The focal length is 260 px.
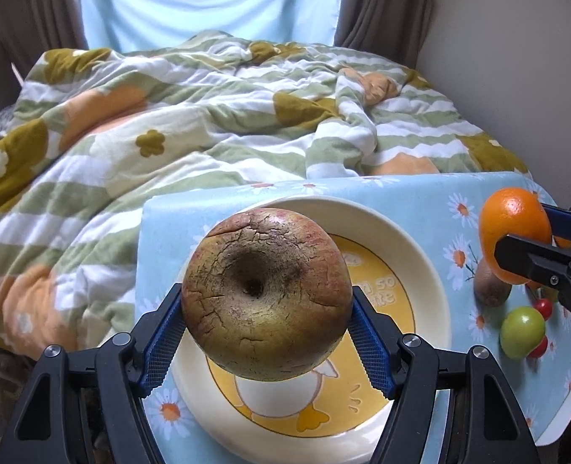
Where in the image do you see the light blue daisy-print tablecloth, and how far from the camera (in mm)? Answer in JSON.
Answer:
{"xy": [408, 198], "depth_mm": 266}

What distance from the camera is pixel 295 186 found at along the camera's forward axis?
0.26 m

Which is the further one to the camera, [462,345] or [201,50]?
[201,50]

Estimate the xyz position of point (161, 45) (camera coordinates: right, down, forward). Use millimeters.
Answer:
(-604, -933, 936)

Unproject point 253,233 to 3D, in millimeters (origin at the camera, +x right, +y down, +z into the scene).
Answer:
(-12, 0, 94)

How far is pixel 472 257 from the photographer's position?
0.23 meters

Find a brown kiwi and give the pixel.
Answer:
[490,287]

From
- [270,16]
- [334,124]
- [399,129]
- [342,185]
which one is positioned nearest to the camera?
[342,185]

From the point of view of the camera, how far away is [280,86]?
70.4 centimetres

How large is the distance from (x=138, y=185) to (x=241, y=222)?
1.536ft

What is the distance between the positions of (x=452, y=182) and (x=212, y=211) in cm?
30.4

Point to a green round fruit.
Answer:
[522,332]

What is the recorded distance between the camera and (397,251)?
19.9 cm

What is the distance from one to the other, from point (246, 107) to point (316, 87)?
28.2 cm

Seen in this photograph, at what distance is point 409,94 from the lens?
77.4 centimetres

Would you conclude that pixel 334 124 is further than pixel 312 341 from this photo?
Yes

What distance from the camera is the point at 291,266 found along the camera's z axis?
0.09 m

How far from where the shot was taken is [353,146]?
47.0 cm

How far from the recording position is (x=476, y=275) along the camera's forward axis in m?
0.21

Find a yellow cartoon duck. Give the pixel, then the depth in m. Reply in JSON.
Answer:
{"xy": [281, 396], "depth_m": 0.150}

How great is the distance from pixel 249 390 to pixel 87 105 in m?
0.68
